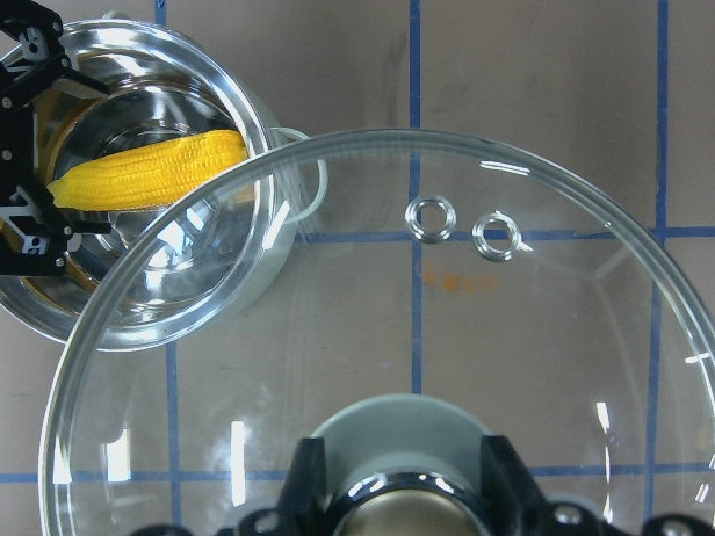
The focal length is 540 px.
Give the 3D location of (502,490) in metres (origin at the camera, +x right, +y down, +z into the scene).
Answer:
(0.035, 0.055, 0.131)

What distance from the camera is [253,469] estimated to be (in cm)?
49.8

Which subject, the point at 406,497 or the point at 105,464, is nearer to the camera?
the point at 406,497

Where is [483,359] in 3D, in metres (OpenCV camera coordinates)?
(0.119, 0.086, 0.506)

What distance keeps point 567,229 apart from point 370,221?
0.594 feet

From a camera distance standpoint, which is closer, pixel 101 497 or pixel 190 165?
pixel 101 497

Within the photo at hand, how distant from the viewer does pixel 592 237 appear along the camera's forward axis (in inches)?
19.42

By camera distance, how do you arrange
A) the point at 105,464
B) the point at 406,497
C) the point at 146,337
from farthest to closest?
1. the point at 146,337
2. the point at 105,464
3. the point at 406,497

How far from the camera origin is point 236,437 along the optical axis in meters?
0.50

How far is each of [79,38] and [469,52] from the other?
0.33m

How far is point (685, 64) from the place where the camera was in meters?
0.49

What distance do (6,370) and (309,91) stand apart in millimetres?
406

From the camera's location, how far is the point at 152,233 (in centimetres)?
18.9

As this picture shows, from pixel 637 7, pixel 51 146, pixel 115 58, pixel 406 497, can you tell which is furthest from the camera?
pixel 637 7

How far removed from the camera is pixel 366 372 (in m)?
0.51

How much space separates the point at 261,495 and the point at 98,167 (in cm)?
32.4

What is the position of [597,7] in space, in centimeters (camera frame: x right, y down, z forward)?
(22.3, -24.2, 49.2)

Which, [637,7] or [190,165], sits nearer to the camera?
[190,165]

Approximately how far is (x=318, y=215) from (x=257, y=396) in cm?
17.7

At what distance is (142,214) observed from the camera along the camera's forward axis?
473 millimetres

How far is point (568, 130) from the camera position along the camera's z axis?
1.646ft

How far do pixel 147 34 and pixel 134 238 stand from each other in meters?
0.18

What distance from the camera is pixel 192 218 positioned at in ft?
0.64
